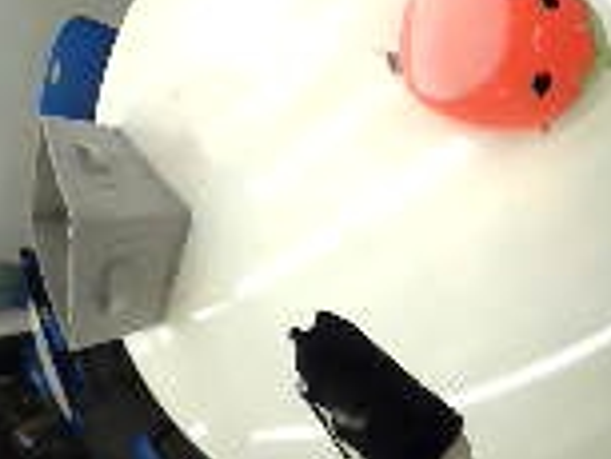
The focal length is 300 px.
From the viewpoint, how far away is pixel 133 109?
499mm

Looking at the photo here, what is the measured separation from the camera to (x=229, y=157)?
352 millimetres

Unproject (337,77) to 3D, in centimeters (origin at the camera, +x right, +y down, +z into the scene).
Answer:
(2.8, -14.2, 25.8)

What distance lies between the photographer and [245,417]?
39.9 cm

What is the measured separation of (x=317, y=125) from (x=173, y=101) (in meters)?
0.273

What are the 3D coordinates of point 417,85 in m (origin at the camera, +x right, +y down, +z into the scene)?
(0.064, -0.081, 0.153)

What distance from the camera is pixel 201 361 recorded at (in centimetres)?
43.8

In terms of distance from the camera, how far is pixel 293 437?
35.2 centimetres

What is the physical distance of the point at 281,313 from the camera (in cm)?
33.1

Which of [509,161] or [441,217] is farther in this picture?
[441,217]

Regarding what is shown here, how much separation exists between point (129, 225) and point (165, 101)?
8.62 inches

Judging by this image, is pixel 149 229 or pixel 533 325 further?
pixel 149 229

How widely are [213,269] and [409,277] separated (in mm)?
252

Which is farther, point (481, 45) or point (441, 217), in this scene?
point (441, 217)

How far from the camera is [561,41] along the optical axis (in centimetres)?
9.4

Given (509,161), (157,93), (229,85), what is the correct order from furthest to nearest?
(157,93), (229,85), (509,161)

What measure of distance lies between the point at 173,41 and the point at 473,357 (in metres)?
0.575

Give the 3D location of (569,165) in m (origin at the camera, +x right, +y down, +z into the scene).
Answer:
(0.185, -0.037, 0.162)

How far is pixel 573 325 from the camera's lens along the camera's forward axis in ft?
0.565

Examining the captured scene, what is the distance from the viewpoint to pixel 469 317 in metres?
0.220

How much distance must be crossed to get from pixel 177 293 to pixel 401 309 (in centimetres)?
34.0

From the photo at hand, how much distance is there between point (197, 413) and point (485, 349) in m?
0.472

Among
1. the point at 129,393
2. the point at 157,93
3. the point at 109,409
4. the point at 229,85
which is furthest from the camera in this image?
the point at 109,409
